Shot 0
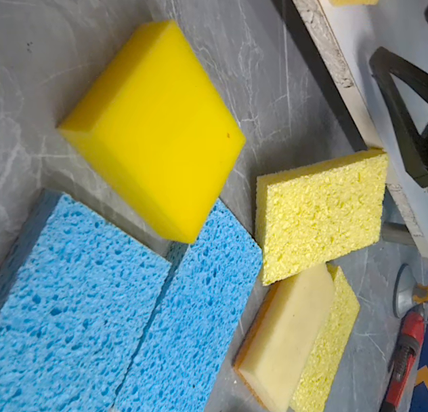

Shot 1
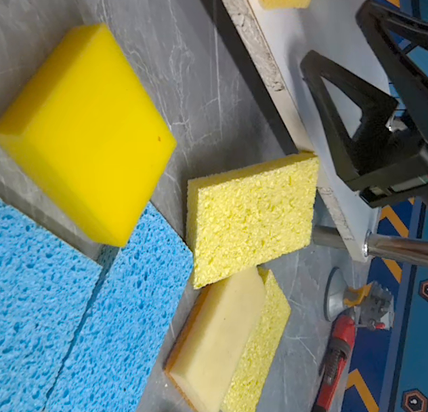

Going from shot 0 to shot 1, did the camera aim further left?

no

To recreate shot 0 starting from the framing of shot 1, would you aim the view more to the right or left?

left

